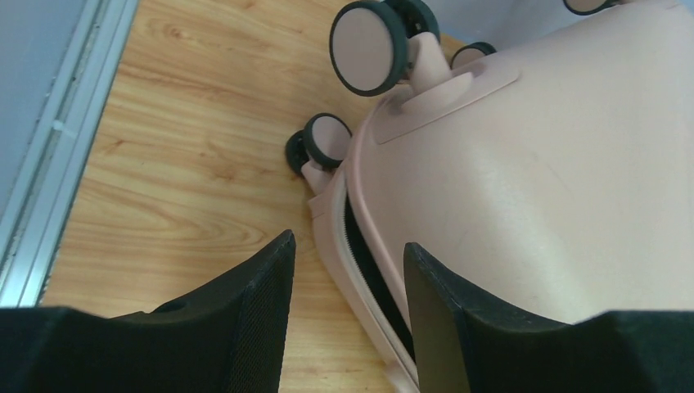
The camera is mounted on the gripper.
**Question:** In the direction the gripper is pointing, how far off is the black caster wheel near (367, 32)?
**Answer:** Approximately 12.3 cm.

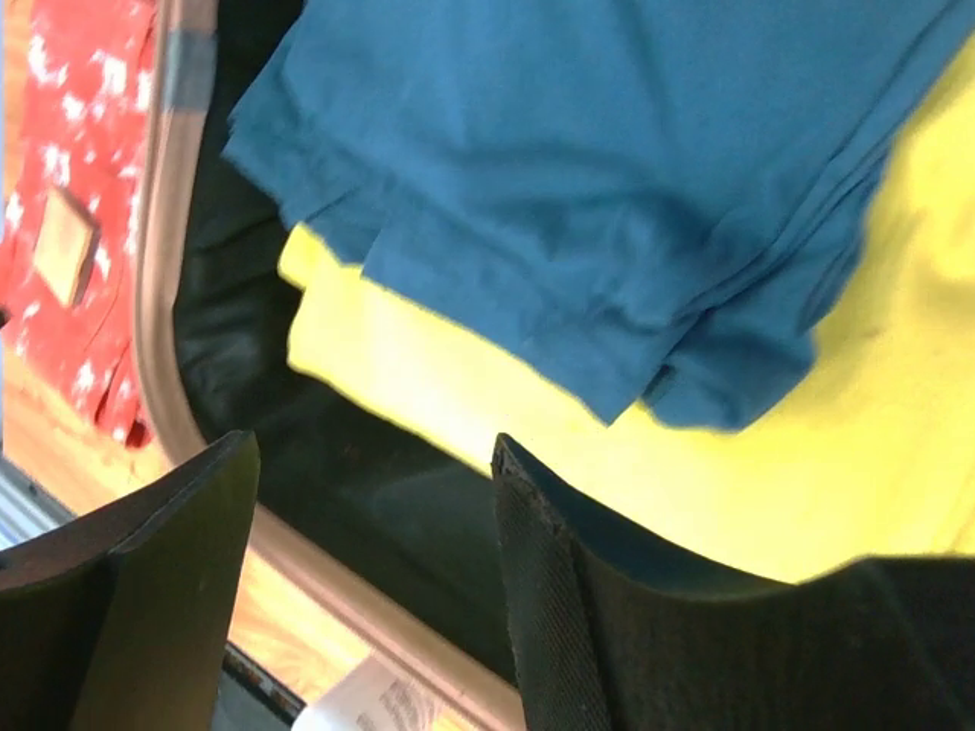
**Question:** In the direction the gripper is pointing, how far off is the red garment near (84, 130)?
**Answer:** Approximately 33.7 cm.

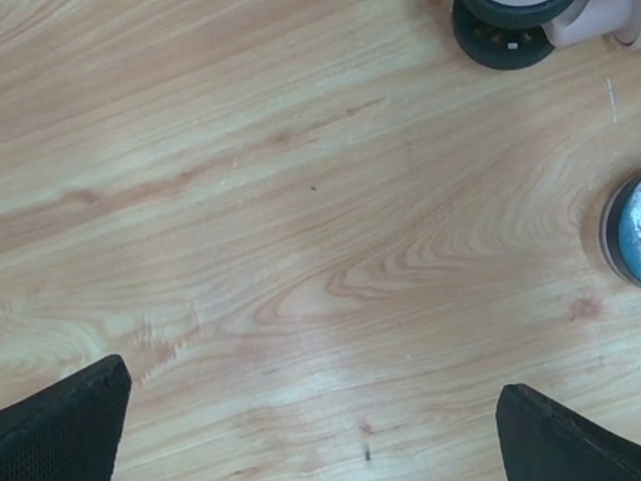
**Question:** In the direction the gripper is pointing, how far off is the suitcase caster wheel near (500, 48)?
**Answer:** Approximately 20.2 cm.

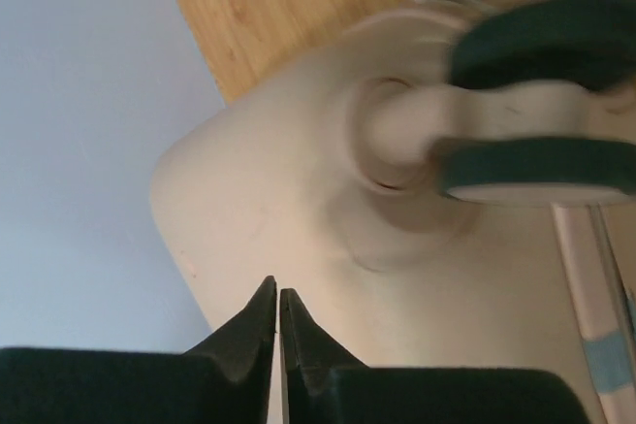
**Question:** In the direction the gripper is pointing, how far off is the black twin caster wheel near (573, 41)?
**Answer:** Approximately 2.8 cm.

